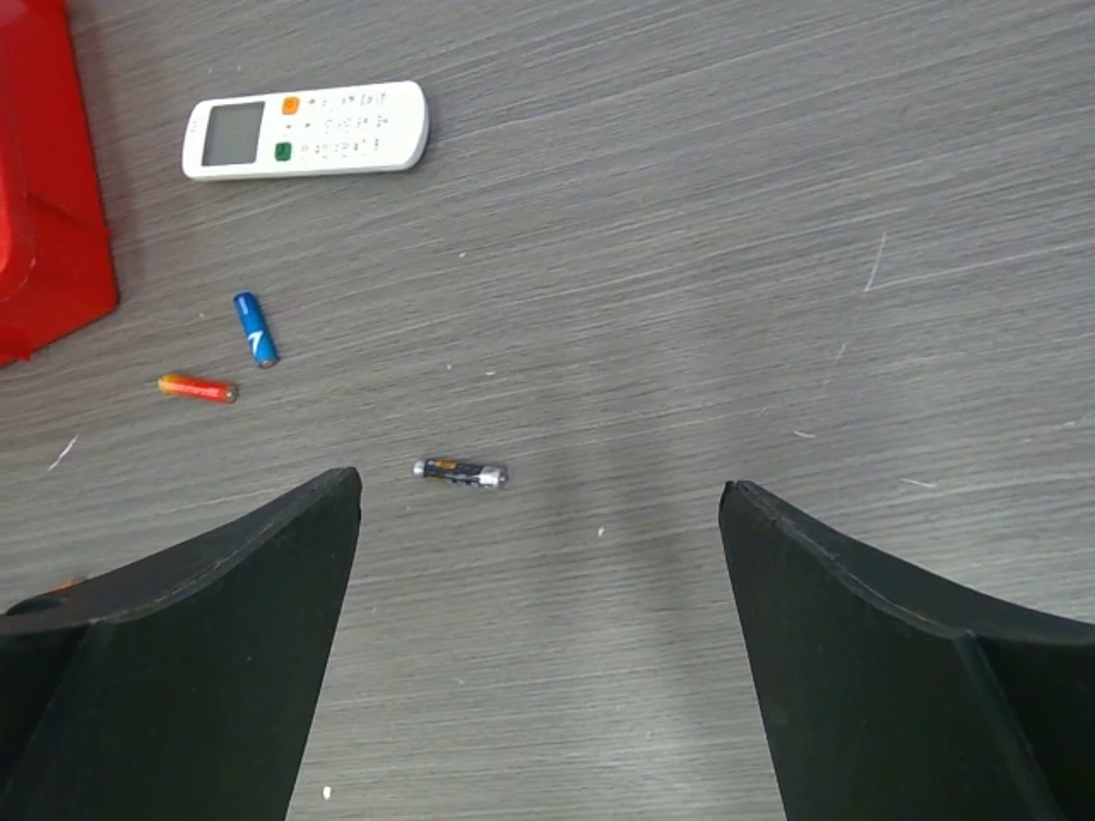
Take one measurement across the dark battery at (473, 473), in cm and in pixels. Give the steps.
True size ≈ 4.5 cm
Opposite edges: (413, 465), (508, 479)
Size in the image = sqrt((508 - 413)^2 + (479 - 465)^2) = 96 px
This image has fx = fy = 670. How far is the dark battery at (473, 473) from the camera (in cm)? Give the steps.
Distance = focal length * true size / size in the image = 670 * 4.5 / 96 = 31.4 cm
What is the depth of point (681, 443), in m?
0.292
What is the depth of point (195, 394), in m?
0.348
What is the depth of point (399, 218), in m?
0.348
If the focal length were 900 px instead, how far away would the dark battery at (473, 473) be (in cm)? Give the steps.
Distance = focal length * true size / size in the image = 900 * 4.5 / 96 = 42.2 cm
